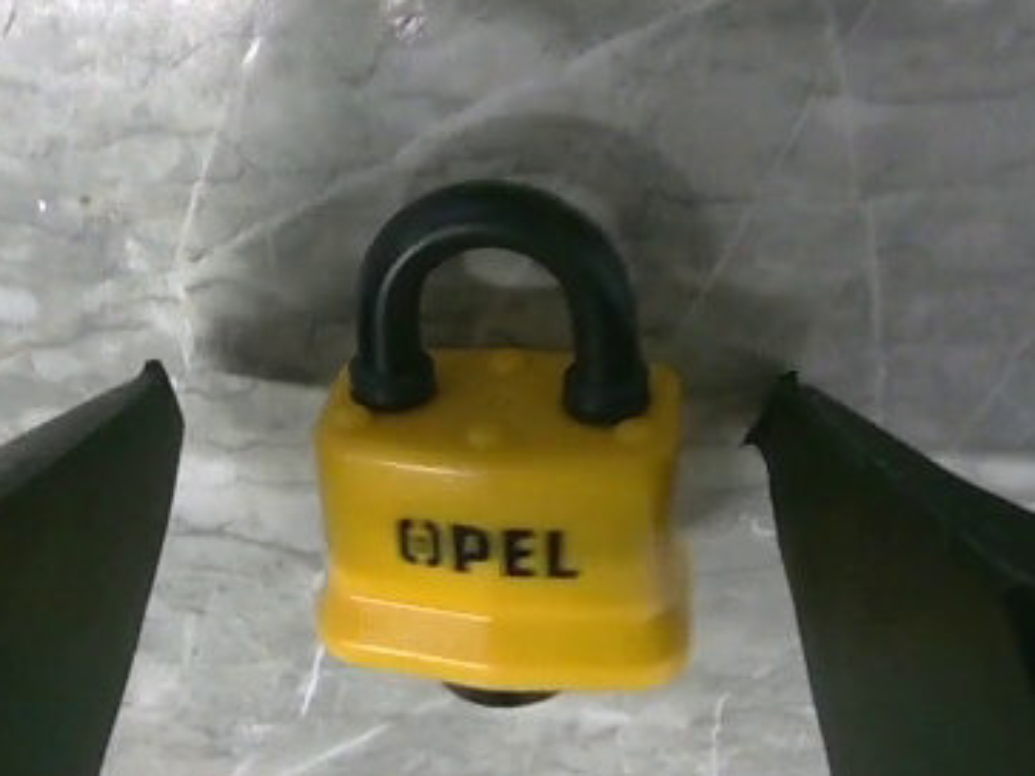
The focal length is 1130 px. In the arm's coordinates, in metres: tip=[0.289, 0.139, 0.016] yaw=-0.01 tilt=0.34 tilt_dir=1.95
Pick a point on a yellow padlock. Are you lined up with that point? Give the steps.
Yellow padlock: pixel (503, 540)
Going straight down, the gripper lands at: (468, 401)
Gap right in the picture ≈ 0.007 m
Gap up in the picture ≈ -0.004 m
Picture right, in the arm's axes = (cos(yaw), sin(yaw)) = (cos(-0.01), sin(-0.01)) = (1.000, -0.010)
Picture up, in the arm's axes = (-sin(yaw), cos(yaw)) = (0.010, 1.000)
Move = gap right · picture right + gap up · picture up = 0.007 · (1.000, -0.010) + (-0.004) · (0.010, 1.000) = (0.007, -0.004) m
New position = tip + move = (0.289, 0.139) + (0.007, -0.004) = (0.296, 0.135) m
Length of the move = √(0.007² + (-0.004)²) = 0.008 m
Lined up (within 0.02 m)? 0.008 < 0.02, so yes
